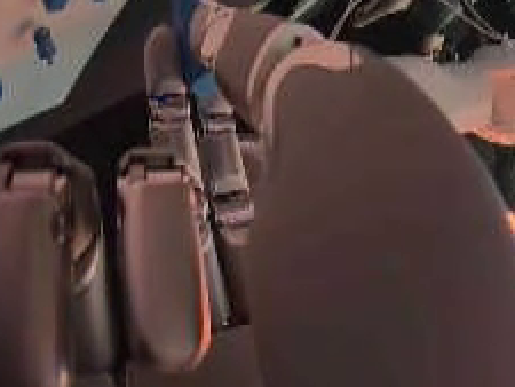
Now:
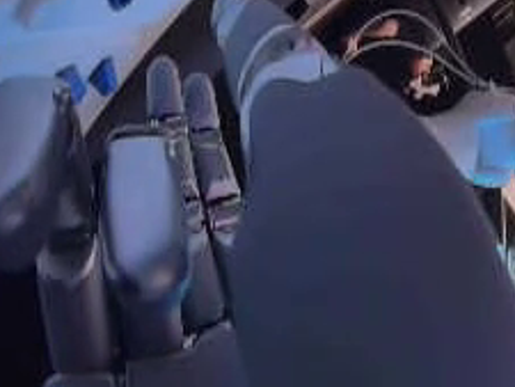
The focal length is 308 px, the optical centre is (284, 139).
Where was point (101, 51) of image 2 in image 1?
out of view
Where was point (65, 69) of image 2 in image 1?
out of view
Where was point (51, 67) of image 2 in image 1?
out of view
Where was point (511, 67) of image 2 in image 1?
out of view
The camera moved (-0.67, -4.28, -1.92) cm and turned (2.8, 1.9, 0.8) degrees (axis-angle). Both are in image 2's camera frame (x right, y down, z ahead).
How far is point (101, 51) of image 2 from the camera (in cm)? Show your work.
Match in image 1: out of view, so can't triangulate
Depth by eye ~ 19.1 cm
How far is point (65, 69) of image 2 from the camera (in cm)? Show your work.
Match in image 1: out of view, so can't triangulate
Depth by eye ~ 16.5 cm
